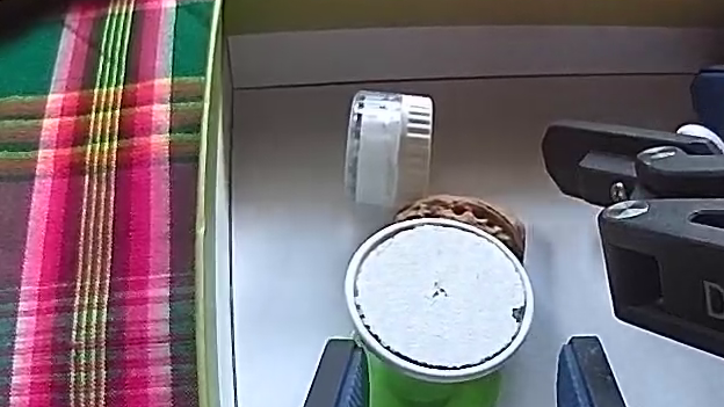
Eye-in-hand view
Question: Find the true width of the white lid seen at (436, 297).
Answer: Approximately 3.3 cm.

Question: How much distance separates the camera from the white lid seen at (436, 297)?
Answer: Approximately 12.5 cm.

